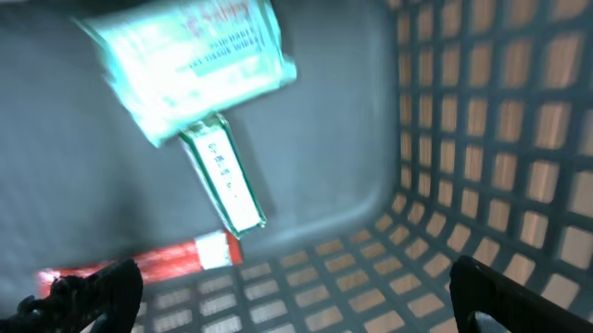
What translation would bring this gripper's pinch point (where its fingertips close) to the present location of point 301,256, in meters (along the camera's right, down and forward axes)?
(0.005, 0.050, 0.184)

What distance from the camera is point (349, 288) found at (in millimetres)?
242

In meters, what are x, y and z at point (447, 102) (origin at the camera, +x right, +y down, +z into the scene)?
(0.115, -0.049, 0.228)

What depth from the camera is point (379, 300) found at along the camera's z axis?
22.9 centimetres

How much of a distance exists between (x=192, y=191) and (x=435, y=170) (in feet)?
0.69

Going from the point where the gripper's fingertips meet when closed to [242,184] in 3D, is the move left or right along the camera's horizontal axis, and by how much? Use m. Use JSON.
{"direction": "left", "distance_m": 0.045}

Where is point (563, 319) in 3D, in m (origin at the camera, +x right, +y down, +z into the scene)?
(0.055, 0.032, 0.062)

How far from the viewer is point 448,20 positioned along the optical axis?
0.678 feet

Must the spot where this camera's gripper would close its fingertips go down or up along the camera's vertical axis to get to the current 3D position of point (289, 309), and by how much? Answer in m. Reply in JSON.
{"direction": "down", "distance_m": 0.077}

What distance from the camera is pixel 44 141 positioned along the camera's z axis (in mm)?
214

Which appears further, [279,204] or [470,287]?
[279,204]

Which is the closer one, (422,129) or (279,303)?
(279,303)

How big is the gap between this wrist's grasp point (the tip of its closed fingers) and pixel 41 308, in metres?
0.06

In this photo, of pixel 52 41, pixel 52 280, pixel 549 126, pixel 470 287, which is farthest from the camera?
pixel 52 280

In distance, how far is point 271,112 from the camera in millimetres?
259

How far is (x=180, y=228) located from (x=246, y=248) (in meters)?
0.06

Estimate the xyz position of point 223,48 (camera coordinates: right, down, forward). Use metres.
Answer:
(-0.051, -0.082, 0.208)

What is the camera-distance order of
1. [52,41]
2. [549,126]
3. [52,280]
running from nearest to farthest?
[549,126], [52,41], [52,280]

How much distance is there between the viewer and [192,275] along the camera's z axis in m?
0.27

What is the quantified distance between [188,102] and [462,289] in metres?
0.20

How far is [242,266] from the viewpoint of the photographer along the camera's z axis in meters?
0.28

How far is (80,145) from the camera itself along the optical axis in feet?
0.73

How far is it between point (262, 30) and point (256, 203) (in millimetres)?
139

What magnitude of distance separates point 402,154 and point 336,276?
13.0 centimetres

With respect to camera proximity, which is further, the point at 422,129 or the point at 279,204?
the point at 279,204

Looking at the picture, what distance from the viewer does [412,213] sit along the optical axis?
286 millimetres

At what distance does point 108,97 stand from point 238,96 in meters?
0.09
